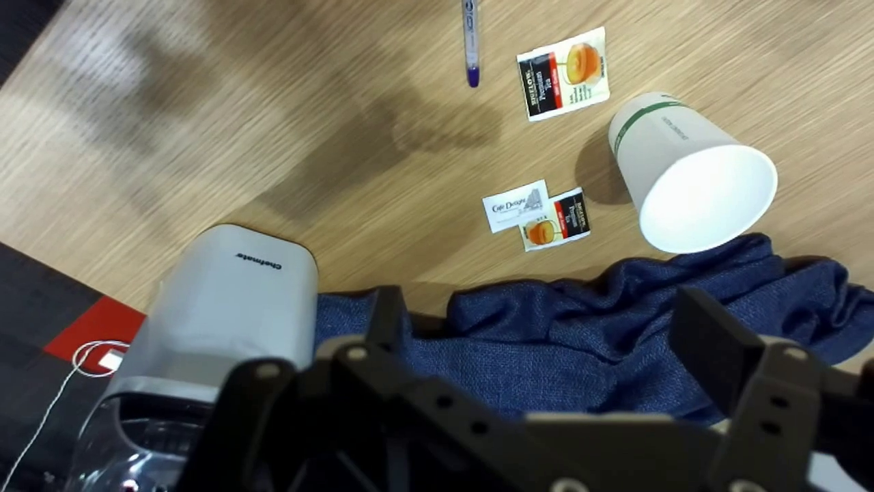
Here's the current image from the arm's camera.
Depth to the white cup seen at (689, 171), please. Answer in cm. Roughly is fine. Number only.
32

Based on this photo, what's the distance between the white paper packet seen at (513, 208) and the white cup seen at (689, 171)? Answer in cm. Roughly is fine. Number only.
16

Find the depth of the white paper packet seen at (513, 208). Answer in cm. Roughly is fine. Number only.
45

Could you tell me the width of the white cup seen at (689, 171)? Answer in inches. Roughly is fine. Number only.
5

